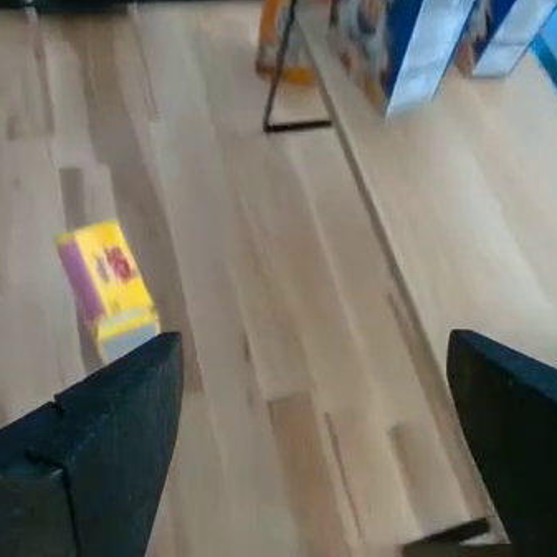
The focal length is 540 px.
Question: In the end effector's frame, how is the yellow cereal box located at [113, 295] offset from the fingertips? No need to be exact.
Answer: Left 4 inches; down 3 inches; forward 7 inches.

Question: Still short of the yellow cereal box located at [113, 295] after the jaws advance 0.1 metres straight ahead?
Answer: Yes.

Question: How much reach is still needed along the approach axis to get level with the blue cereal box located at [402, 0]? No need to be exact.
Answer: Roughly 8 inches.

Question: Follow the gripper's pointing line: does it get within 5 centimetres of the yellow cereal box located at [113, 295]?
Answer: No.

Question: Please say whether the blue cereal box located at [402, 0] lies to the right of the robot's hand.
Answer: Yes.

